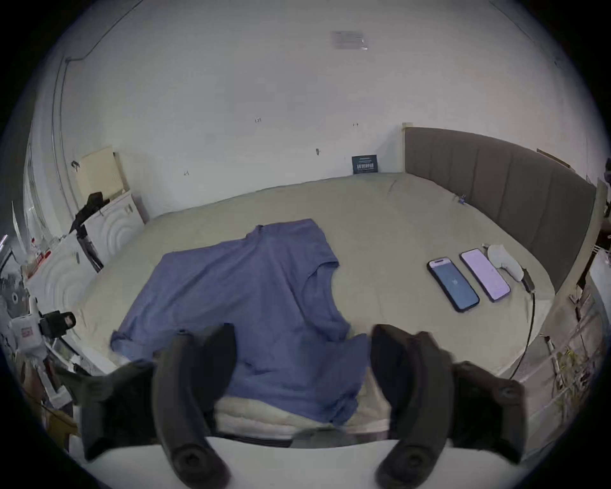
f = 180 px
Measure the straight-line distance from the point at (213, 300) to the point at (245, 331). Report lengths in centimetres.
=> 13.6 cm
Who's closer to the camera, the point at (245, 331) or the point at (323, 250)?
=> the point at (245, 331)
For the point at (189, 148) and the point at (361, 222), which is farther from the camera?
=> the point at (189, 148)
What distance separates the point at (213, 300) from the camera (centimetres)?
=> 38.9 cm
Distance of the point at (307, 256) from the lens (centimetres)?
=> 46.0 cm
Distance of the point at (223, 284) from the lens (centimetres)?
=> 43.0 cm
